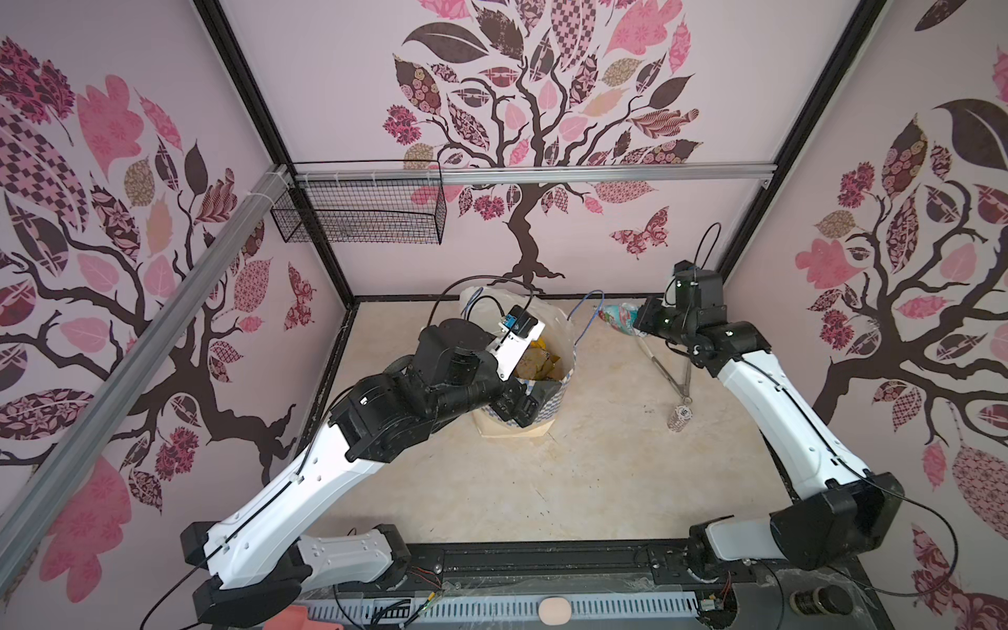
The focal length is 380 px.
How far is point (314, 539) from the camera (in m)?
0.521
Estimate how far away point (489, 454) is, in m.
0.924
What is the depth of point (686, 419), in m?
0.895
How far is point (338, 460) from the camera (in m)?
0.376
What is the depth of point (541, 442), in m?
0.932
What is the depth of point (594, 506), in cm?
84.9
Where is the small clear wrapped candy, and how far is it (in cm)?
(682, 413), 90.2 cm
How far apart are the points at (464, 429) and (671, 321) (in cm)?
56.4
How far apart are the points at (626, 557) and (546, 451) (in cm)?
26.9
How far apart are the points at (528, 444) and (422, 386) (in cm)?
57.9
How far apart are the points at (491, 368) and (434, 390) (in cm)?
11.2
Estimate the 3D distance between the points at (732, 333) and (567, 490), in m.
0.518
